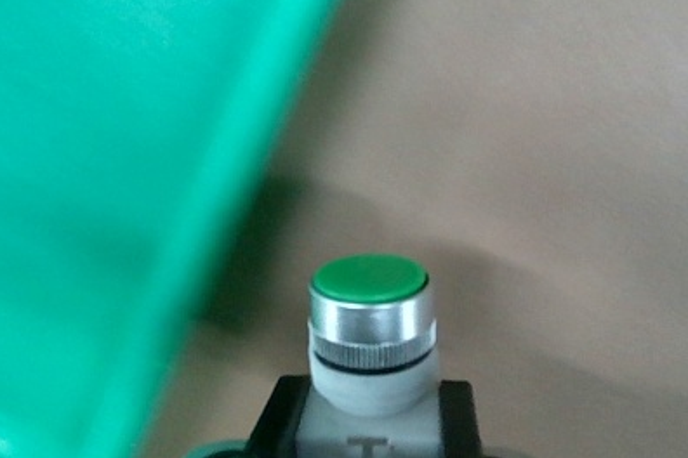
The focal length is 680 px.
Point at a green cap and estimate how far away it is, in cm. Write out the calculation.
Location: (369, 278)
Opposite edges: (313, 279), (426, 279)
Size in the image = 426 - 313 = 113 px
Physical size ≈ 2.4 cm
Distance = focal length · physical size / size in the image = 680 · 2.4 / 113 = 14.4 cm
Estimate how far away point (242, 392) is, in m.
0.204
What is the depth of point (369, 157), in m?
0.182
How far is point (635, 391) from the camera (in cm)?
19.0
